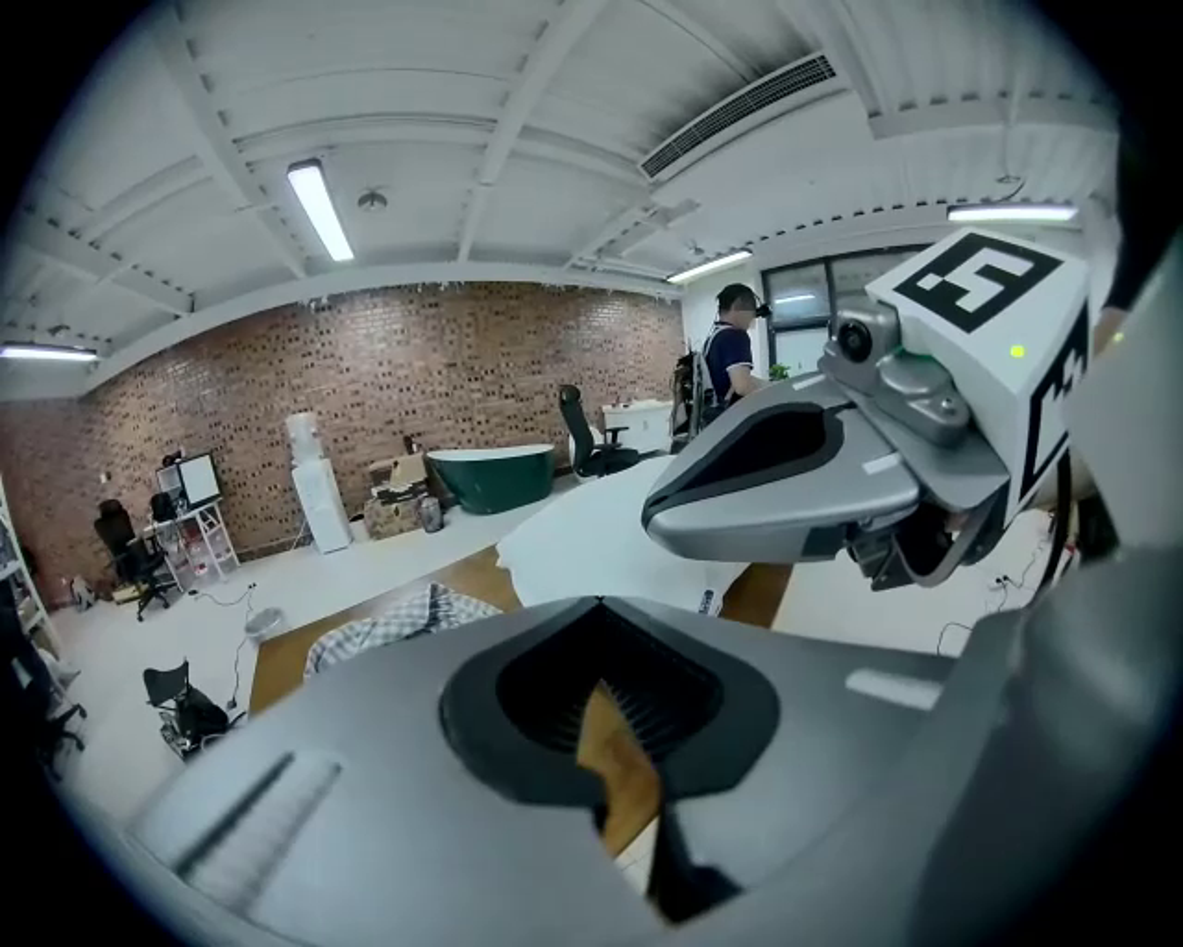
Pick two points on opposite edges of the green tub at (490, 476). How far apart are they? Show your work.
Real span: about 112.0 cm
Opposite edges: (441, 483), (552, 477)
Span in pixels = sqrt((552 - 441)^2 + (483 - 477)^2) = 111 px
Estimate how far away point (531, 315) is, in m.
3.21
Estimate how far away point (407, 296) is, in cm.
234.4
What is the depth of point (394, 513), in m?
2.24
